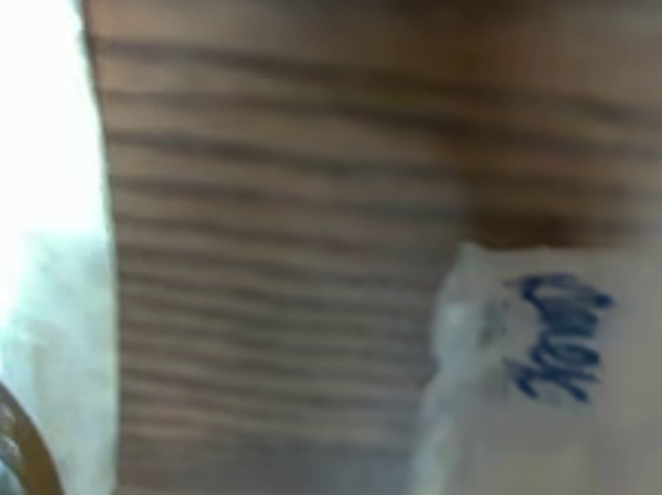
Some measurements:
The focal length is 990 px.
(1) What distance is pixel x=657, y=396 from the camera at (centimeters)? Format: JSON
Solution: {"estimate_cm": 7.5}
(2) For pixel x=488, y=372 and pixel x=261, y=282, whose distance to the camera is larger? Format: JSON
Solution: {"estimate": "pixel x=261, y=282"}
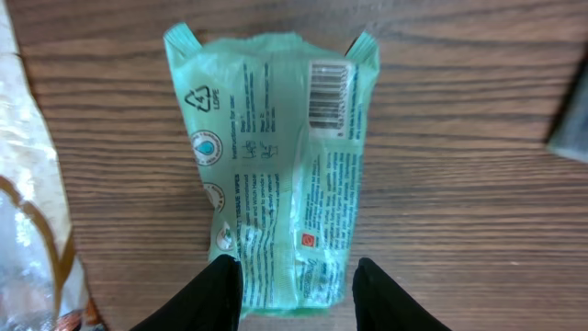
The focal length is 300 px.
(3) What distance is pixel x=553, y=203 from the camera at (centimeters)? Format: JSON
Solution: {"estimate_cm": 14.4}
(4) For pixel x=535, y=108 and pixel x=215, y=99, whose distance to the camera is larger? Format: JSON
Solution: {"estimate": "pixel x=535, y=108"}
